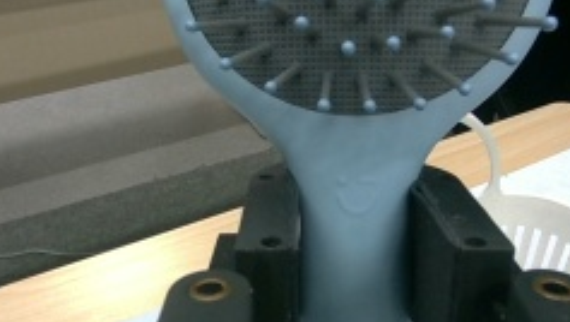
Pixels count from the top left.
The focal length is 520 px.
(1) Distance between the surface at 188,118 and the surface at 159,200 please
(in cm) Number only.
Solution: 52.3
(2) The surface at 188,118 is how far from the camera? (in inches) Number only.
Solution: 80.7
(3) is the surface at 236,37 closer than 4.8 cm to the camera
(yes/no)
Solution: No.
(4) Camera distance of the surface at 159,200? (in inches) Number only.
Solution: 63.4
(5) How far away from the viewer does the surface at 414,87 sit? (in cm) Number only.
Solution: 8.7
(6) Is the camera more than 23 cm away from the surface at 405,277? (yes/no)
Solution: No.
